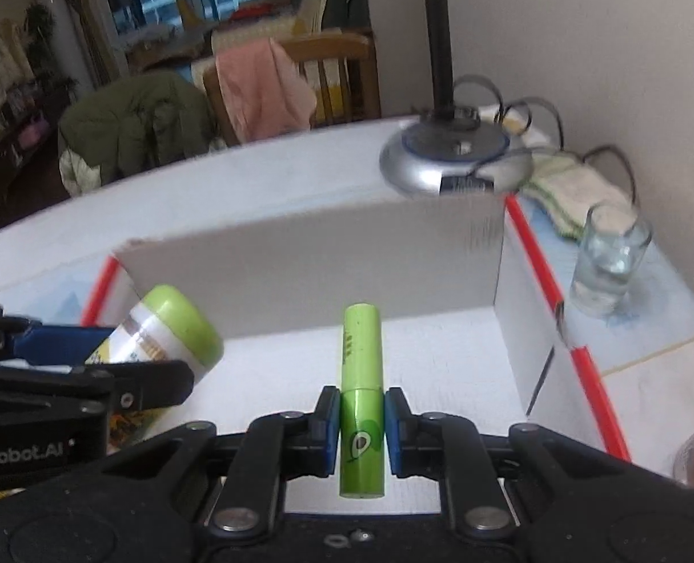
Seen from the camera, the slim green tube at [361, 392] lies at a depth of 130mm.
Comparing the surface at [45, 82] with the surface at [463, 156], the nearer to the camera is the surface at [463, 156].
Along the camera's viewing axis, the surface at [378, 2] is 1658mm out.
